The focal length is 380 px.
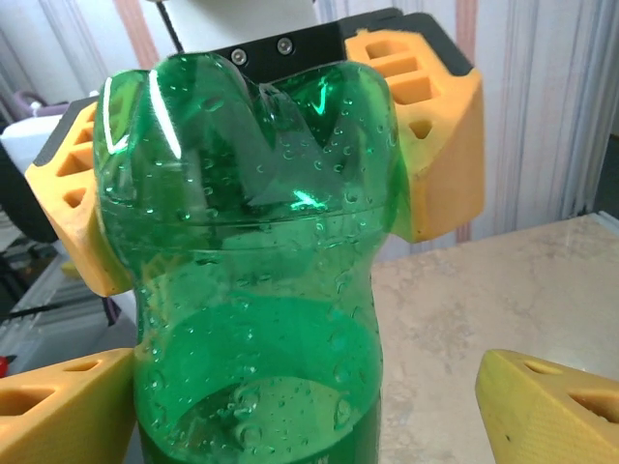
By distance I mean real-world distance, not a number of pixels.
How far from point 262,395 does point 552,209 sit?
94.8 cm

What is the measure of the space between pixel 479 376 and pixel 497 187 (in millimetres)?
799

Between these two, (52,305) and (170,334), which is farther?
(52,305)

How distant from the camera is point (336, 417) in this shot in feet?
0.233

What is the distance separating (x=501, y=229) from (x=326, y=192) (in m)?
0.903

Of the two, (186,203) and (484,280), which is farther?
(484,280)

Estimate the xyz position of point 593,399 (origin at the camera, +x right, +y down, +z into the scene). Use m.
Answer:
(0.053, 0.032, 0.071)

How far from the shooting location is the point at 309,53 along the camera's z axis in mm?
125

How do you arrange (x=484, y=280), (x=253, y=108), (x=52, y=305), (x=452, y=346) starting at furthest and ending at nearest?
(x=52, y=305), (x=484, y=280), (x=452, y=346), (x=253, y=108)

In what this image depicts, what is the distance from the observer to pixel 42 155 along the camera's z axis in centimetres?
9.7

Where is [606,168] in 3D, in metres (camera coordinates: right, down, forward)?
(0.618, -0.126, 0.779)

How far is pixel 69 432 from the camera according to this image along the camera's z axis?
6.7cm

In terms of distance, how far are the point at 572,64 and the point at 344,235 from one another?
2.708 feet

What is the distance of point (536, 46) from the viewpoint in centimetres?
65.6

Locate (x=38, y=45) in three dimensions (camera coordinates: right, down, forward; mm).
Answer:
(-420, -287, 590)

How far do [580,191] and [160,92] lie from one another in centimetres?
95.3

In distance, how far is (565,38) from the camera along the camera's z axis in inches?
25.67

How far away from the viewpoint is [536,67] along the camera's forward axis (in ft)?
2.212

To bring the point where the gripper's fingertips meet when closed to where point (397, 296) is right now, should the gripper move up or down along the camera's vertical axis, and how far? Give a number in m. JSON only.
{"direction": "down", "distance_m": 0.087}

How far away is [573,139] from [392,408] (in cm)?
63.9

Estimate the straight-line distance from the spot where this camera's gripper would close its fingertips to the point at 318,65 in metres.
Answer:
0.095

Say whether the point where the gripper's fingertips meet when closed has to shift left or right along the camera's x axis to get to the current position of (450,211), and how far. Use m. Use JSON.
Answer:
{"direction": "right", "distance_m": 0.028}

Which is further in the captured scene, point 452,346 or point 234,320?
point 452,346

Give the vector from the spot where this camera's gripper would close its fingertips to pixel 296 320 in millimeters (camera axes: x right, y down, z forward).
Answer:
(-3, -18, -26)

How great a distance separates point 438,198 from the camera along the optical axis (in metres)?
0.072

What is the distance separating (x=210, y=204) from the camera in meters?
0.061

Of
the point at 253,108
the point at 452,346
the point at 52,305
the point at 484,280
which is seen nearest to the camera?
the point at 253,108
